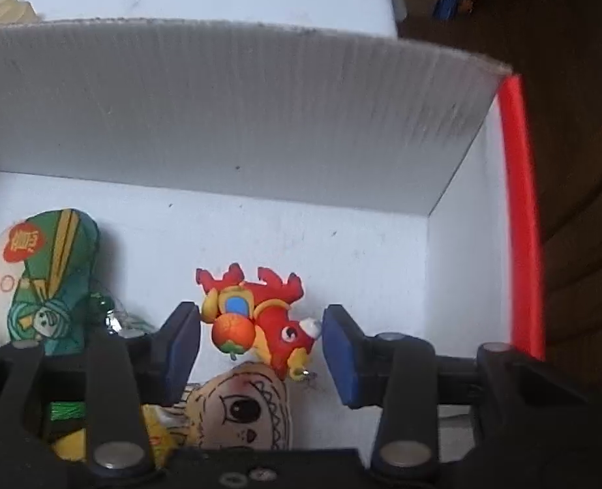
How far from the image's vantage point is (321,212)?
0.774 ft

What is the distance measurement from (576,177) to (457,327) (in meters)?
0.31

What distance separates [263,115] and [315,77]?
1.17 inches

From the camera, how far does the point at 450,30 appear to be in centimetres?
129.7

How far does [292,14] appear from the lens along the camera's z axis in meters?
0.29

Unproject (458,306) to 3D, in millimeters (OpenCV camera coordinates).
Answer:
(58, 23, 172)

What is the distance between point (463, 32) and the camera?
129.8 cm

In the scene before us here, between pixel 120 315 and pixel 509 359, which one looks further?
pixel 120 315

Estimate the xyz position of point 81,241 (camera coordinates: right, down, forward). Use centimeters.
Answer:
(-9.6, 0.0, 19.9)

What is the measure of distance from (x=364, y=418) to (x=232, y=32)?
16.2 centimetres

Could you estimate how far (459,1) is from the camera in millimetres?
1249

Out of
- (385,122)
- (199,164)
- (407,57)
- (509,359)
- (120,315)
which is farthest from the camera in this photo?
(199,164)

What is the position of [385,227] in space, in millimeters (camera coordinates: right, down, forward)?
(41, -8, 234)

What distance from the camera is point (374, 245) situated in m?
0.23

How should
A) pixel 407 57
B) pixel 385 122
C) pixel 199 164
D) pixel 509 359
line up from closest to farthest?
pixel 509 359 < pixel 407 57 < pixel 385 122 < pixel 199 164

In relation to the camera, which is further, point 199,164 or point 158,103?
point 199,164

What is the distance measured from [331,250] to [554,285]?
336 mm

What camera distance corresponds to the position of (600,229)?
1.04m

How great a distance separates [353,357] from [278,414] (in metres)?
0.08

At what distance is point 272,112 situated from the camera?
177 mm

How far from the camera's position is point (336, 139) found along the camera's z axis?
188mm

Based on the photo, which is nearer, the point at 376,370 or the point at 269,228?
the point at 376,370
